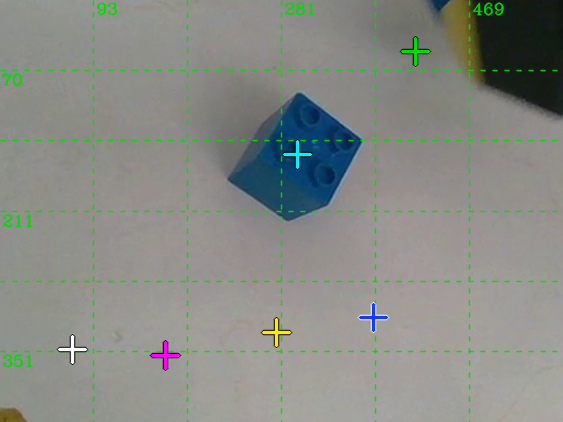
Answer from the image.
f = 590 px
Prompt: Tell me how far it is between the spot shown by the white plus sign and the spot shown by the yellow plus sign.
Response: 8 cm

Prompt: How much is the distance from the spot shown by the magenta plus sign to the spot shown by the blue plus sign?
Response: 9 cm

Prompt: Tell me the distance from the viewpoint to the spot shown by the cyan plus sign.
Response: 21 cm

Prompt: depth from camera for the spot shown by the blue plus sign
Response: 26 cm

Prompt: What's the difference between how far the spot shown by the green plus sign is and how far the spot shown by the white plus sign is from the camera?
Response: 8 cm

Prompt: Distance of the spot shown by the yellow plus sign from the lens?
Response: 24 cm

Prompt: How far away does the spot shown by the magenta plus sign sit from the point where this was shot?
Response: 22 cm

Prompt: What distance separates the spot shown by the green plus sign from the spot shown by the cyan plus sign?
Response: 12 cm

